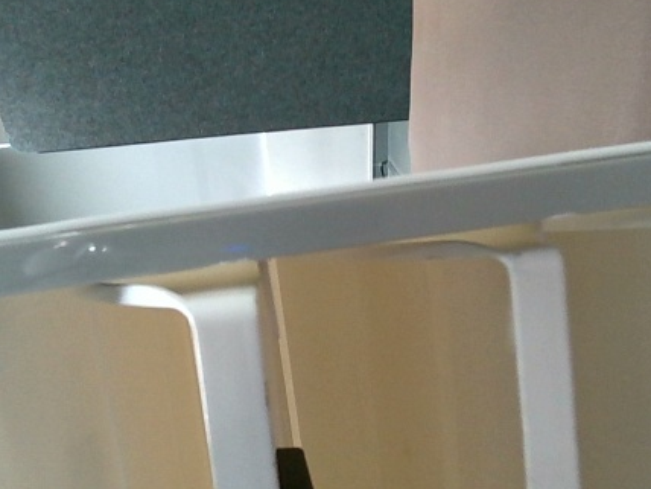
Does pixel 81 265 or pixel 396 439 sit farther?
pixel 396 439

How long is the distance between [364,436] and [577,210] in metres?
0.162

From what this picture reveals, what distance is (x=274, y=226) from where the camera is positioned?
115 millimetres

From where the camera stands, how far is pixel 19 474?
14.0cm

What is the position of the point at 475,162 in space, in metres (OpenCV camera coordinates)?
(0.104, -0.057, 0.418)

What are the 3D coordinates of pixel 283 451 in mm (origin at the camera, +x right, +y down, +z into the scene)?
(-11, 54, 150)

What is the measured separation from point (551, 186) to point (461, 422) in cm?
8.3

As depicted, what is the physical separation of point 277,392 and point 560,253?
2.66 inches

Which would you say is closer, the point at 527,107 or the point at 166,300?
the point at 166,300

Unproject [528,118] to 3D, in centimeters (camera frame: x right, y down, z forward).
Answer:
(11.3, -7.0, 33.5)

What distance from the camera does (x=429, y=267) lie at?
187 mm

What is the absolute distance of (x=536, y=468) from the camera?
130mm

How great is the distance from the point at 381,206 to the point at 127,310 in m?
0.136

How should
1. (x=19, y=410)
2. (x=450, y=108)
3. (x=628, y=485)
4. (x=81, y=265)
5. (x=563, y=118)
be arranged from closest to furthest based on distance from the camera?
(x=81, y=265) → (x=19, y=410) → (x=628, y=485) → (x=563, y=118) → (x=450, y=108)

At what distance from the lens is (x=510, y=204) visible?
12.0 centimetres

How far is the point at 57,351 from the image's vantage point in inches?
6.84

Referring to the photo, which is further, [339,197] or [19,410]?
[19,410]

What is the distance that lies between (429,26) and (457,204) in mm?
416

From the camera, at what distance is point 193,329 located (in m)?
0.118

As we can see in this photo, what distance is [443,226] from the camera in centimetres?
11.9

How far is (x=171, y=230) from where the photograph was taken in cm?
11.3

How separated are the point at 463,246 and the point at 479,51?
29.8 cm

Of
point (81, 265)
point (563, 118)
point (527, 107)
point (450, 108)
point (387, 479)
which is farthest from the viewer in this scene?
point (450, 108)
